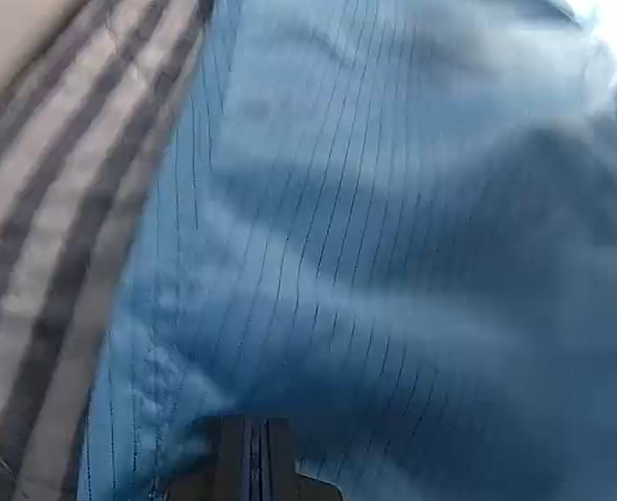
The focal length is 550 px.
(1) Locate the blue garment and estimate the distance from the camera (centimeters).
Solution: [429, 264], 17.5 centimeters
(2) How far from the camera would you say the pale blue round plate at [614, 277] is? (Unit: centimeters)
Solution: I can't tell, because I don't see any pale blue round plate.
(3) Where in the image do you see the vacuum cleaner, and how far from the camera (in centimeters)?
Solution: I can't spot any vacuum cleaner.
